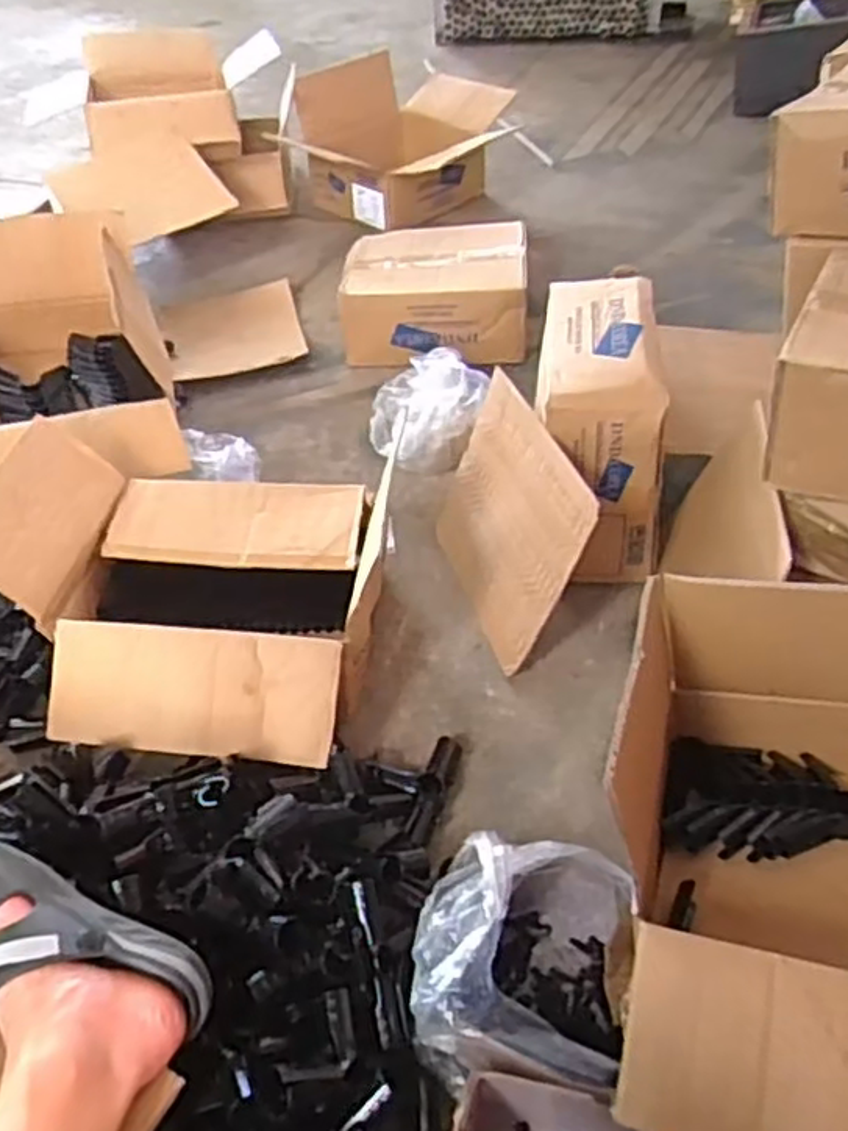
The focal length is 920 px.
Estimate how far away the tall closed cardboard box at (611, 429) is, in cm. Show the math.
Edges: (601, 278), (601, 583)
Real size ≈ 39.9 cm
Size in pixels = 583 − 278 = 305 px
Distance from the camera = focal length × real size / size in pixels = 920 × 39.9 / 305 = 120.4 cm
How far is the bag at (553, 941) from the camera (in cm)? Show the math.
Edges: (545, 840), (545, 1082)
Real size ≈ 20.5 cm
Size in pixels = 1082 − 840 = 242 px
Distance from the camera = focal length × real size / size in pixels = 920 × 20.5 / 242 = 77.9 cm
